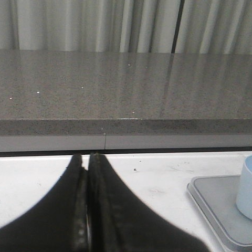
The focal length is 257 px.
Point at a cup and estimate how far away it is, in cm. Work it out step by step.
Location: (248, 189)
Edge pixels: (246, 157), (246, 217)
Apparent size = 217 − 157 = 60 px
Physical size ≈ 9.2 cm
Depth = focal length × physical size / apparent size = 257 × 9.2 / 60 = 39.4 cm
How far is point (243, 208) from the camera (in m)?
0.399
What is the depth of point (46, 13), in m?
1.079
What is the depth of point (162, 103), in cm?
64.4
